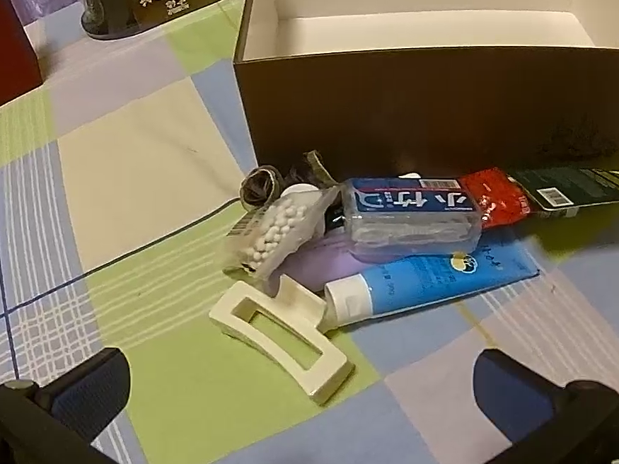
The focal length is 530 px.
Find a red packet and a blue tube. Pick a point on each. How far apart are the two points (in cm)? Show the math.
Red packet: pixel (504, 203), depth ≈ 33.2 cm
Blue tube: pixel (410, 282), depth ≈ 31.5 cm
Difference across the image ≈ 8.4 cm
Depth difference = 33.2 − 31.5 = 1.7 cm
Total distance = √(difference across the image² + depth difference²) = √(8.4² + 1.7²) = 8.6 cm
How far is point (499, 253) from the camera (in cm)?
33.7
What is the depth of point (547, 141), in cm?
35.4
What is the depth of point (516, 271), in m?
0.328
